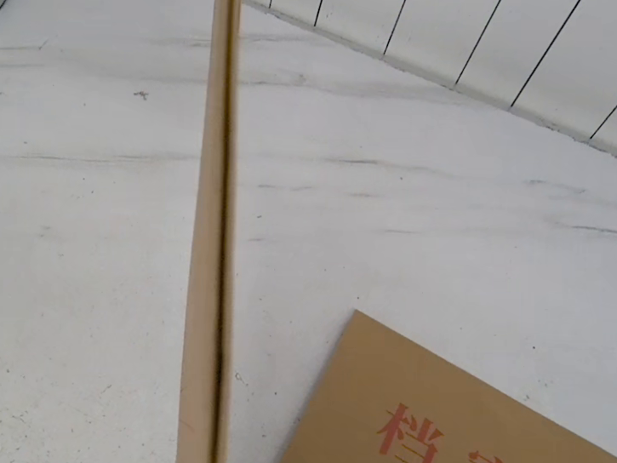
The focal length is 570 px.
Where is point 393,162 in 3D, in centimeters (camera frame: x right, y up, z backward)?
(7.0, 5.3, -55.1)

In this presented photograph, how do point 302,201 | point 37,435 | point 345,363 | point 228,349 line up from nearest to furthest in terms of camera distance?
point 228,349 < point 37,435 < point 345,363 < point 302,201

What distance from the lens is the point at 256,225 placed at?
46.6cm

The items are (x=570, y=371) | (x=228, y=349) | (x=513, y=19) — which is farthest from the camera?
(x=513, y=19)

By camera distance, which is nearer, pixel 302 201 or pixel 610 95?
pixel 302 201

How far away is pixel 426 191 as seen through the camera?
0.537m

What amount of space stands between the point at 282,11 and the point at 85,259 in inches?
14.11

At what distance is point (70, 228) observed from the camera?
0.422 metres

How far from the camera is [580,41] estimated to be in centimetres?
57.9

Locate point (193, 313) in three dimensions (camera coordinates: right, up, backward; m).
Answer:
(-0.014, -0.009, -0.065)

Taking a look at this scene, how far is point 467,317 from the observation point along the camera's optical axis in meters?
0.459

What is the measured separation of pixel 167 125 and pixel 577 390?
14.95 inches

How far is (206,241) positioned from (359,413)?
33.5cm

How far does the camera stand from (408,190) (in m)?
0.532

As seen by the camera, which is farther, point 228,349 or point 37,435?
point 37,435

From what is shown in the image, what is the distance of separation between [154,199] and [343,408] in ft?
0.705

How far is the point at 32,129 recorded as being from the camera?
1.564 ft

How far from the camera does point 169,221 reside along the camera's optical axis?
1.475ft

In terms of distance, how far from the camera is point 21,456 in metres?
0.308

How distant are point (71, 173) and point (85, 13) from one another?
0.209 m

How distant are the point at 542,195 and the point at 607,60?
117mm

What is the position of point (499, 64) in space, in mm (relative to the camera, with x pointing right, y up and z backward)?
(169, 137, -611)

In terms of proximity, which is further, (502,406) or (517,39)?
(517,39)
